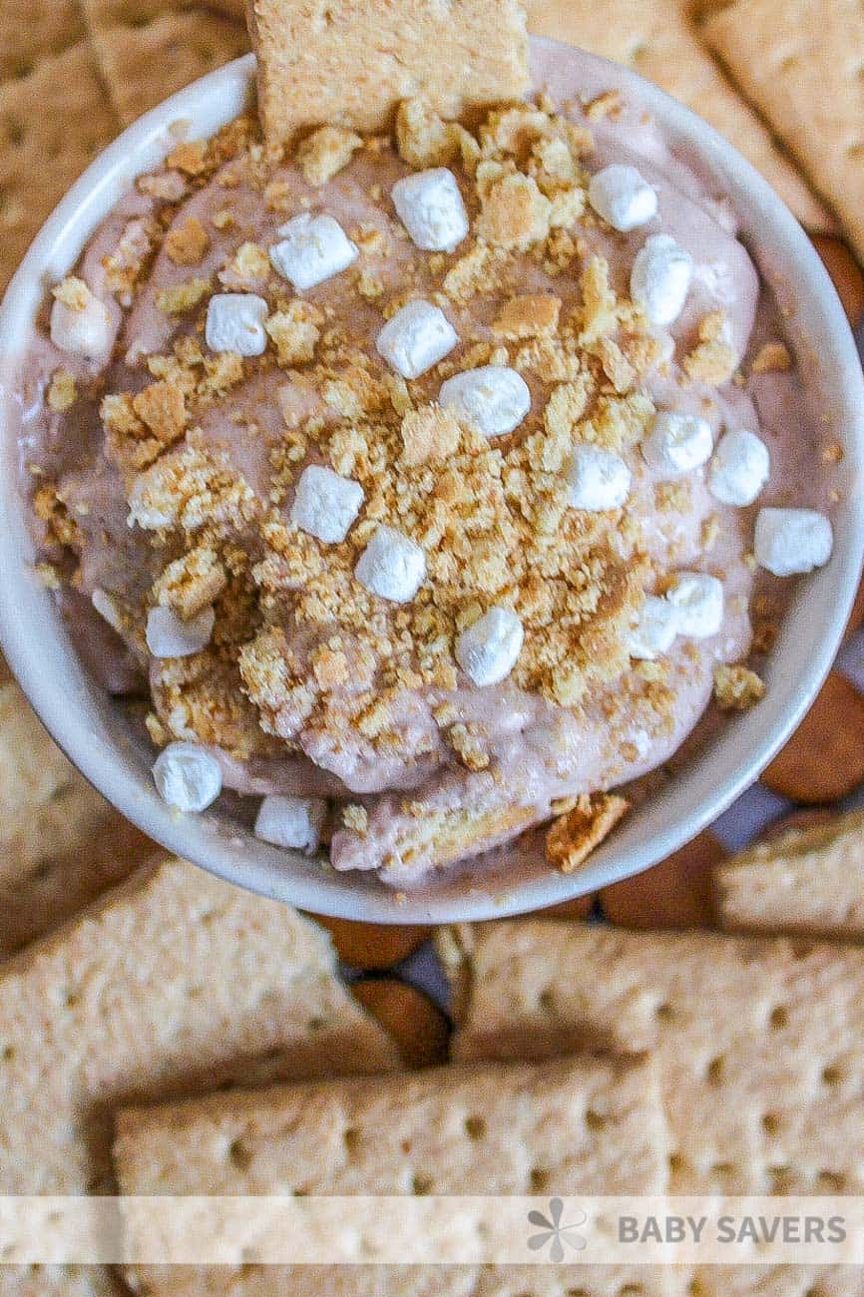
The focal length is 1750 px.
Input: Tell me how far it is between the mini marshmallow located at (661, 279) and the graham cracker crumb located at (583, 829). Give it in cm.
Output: Approximately 6.1 centimetres.
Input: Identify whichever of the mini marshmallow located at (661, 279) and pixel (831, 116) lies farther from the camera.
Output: Pixel (831, 116) is the farther one.
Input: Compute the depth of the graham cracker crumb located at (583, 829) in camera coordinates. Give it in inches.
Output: I'd say 7.7 inches.
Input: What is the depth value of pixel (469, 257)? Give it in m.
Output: That's 0.191 metres.
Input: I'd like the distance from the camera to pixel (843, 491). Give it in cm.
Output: Looks like 19.7 centimetres.
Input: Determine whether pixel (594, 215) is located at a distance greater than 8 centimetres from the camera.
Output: yes
